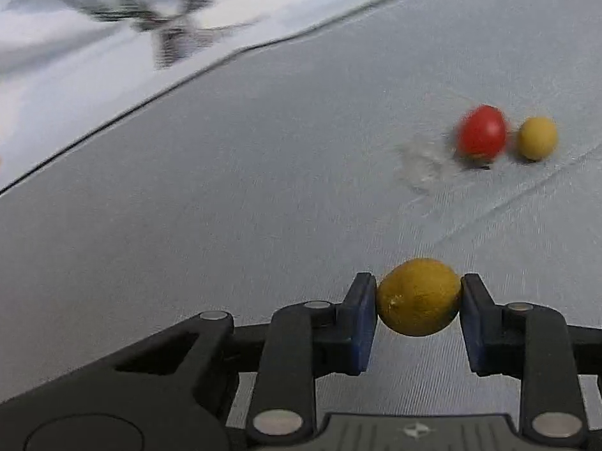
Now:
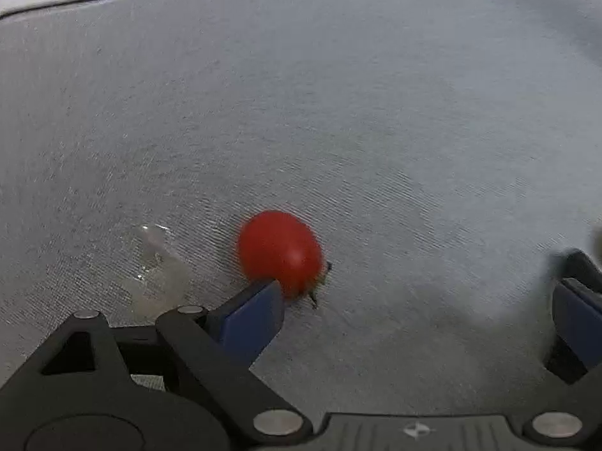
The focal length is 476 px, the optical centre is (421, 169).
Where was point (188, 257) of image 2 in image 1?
[439, 153]
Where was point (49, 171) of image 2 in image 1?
[320, 133]
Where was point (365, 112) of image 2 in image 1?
[513, 62]
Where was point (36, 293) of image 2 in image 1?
[335, 199]
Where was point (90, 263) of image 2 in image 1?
[373, 172]
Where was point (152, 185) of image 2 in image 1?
[400, 123]
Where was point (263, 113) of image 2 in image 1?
[453, 74]
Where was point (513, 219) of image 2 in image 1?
out of view
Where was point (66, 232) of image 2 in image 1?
[348, 161]
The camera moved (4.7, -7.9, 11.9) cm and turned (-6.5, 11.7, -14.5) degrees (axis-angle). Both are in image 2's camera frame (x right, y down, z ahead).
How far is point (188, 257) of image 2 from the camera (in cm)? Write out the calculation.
In image 1: (439, 153)
Lens distortion: too large to triangulate
Estimated depth: about 16.2 cm
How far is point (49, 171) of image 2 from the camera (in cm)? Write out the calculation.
In image 1: (320, 133)
Lens distortion: too large to triangulate
Estimated depth: about 15.6 cm
